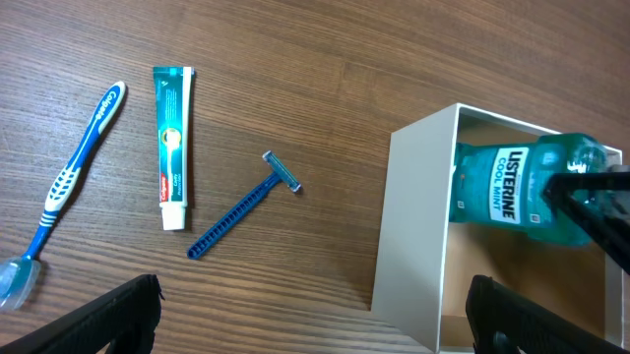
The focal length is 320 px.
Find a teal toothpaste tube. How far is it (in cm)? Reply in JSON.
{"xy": [171, 77], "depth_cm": 27.8}
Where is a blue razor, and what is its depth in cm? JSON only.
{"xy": [281, 175], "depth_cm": 29.0}
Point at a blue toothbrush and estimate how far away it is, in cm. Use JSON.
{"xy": [21, 268], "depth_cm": 22.8}
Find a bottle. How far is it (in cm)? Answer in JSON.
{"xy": [502, 172], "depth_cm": 22.8}
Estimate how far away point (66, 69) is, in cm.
26.2
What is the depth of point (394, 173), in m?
0.32
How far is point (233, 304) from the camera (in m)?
0.28
